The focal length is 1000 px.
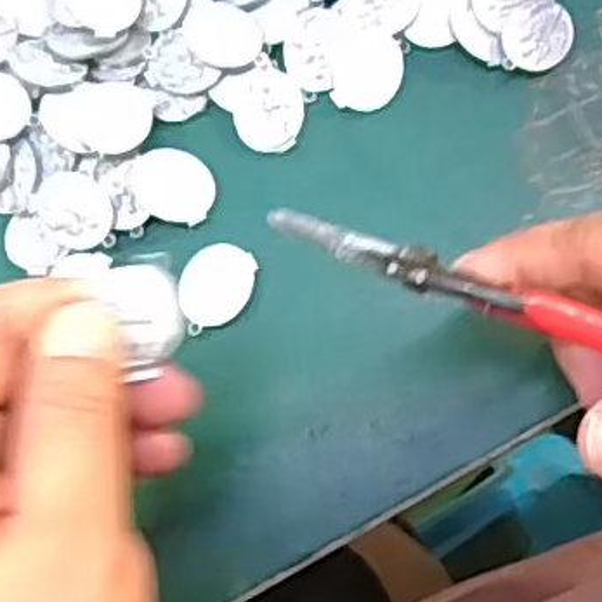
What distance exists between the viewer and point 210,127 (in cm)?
31.6

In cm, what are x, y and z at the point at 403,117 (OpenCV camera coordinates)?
(3.2, -5.8, 31.1)

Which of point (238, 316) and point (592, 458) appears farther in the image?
point (238, 316)

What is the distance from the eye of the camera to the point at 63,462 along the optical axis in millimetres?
208

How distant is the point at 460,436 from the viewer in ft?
0.95

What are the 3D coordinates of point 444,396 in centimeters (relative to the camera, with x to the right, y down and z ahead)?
(4.2, 2.8, 29.1)

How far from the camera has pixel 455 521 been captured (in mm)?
854

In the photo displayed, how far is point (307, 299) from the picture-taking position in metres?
0.30

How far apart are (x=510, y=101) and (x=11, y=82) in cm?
15.4

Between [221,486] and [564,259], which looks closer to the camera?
[564,259]

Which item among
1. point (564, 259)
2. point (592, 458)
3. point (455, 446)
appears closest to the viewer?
point (592, 458)

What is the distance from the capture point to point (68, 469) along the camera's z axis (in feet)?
0.68

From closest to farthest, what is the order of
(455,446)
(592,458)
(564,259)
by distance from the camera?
(592,458)
(564,259)
(455,446)

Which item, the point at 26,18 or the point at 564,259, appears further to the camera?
the point at 26,18

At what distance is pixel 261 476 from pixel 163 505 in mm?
29

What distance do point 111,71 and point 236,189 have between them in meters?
0.05

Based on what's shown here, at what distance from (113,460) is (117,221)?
11.3 centimetres

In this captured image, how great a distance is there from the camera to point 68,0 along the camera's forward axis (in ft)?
1.03

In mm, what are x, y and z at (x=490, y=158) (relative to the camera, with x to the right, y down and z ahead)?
(59, -44, 305)

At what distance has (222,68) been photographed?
1.029 ft

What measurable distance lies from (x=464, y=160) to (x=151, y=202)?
9.7 centimetres

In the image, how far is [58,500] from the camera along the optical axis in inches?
8.05

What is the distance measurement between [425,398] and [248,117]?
103mm
